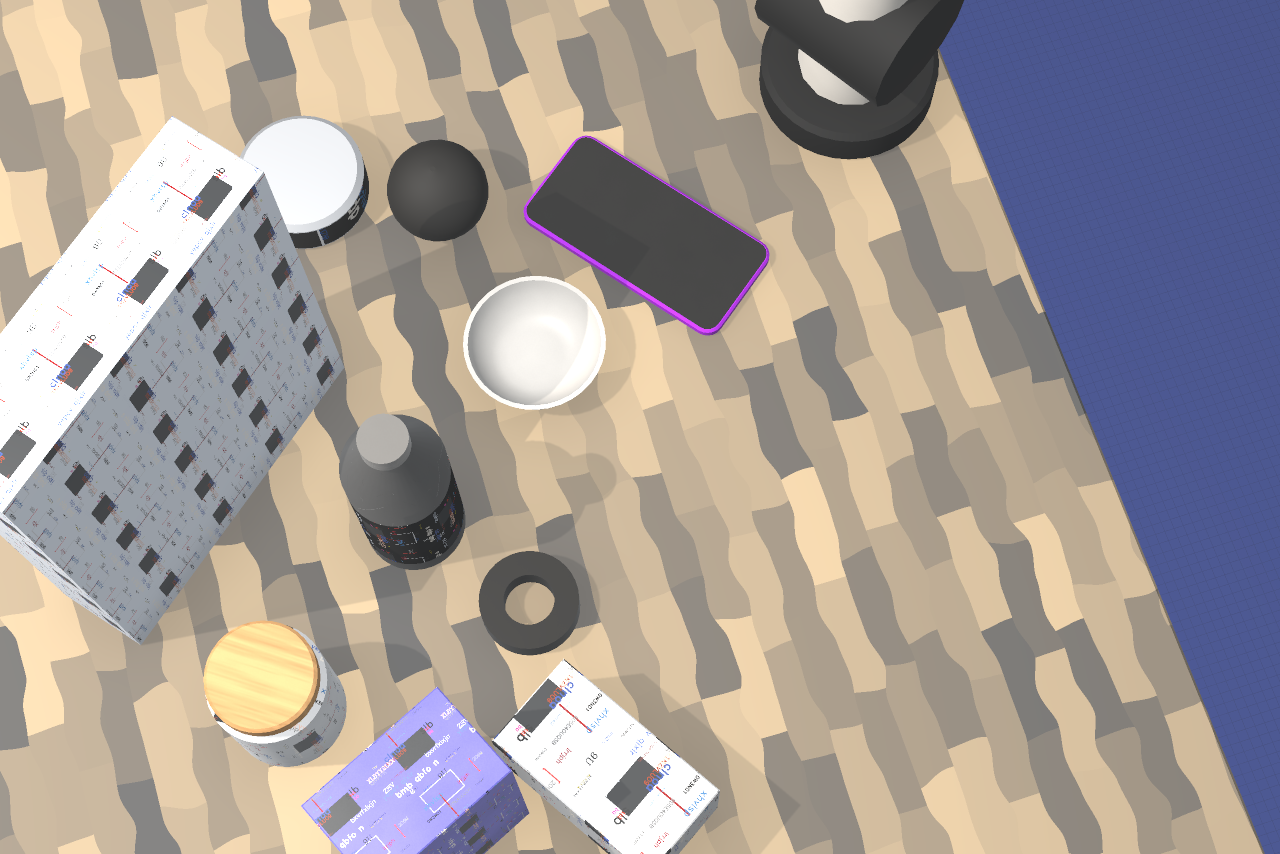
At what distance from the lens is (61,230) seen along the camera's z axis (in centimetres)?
146.0

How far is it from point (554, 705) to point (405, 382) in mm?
260

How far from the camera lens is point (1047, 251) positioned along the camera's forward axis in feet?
7.28

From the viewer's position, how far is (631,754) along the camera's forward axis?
1275 mm

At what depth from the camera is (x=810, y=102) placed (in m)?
1.45

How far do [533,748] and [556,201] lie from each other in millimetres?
383

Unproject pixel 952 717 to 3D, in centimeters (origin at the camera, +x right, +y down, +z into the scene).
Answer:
(19.4, 18.1, 135.0)

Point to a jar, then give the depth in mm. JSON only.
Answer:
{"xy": [274, 693], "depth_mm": 1250}

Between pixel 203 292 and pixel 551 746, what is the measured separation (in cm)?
33.8

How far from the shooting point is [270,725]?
4.081 feet

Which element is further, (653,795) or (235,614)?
(235,614)

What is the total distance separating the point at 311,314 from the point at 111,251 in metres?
0.21

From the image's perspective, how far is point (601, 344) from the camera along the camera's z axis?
1400mm

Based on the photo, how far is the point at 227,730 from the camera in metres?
1.26

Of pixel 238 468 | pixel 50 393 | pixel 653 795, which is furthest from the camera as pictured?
pixel 238 468

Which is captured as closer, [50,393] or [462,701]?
[50,393]

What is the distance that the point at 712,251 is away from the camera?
1.44 meters

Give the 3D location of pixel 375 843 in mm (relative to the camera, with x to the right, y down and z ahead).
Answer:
(-142, 224, 1170)
